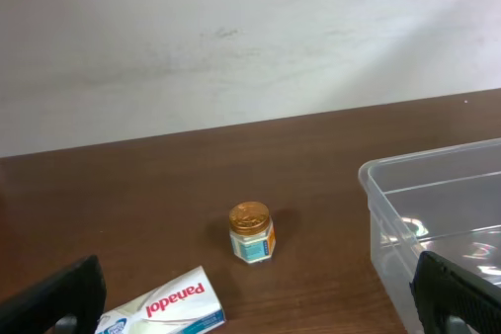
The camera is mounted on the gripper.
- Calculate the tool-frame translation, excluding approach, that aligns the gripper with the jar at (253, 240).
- Move the gripper 7 mm to the left and 135 mm down.
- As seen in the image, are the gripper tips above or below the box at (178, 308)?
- The gripper tips appear above the box at (178, 308) in the image.
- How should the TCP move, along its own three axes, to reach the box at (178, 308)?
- The TCP reaches the box at (178, 308) after a tool-frame translation of 66 mm to the left, 152 mm down and 108 mm forward.
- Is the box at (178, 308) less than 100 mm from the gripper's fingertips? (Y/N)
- N.
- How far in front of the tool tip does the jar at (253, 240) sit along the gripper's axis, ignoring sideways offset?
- Something like 171 mm.
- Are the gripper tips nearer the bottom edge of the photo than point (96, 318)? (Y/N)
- N.
